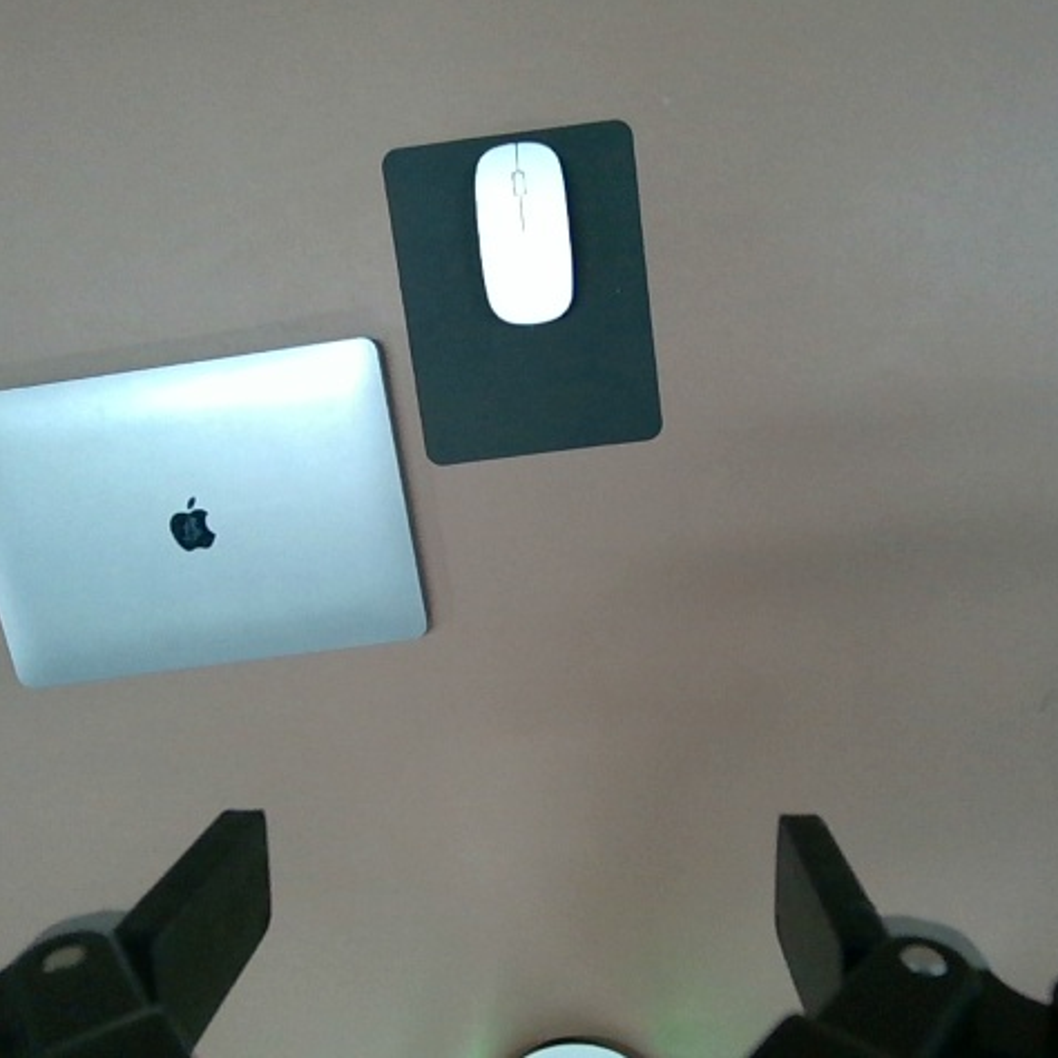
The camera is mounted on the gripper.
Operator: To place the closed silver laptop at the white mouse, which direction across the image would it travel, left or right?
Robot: Right.
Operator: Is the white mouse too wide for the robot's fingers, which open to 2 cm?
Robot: Yep.
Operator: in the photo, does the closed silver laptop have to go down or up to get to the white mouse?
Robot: Up.
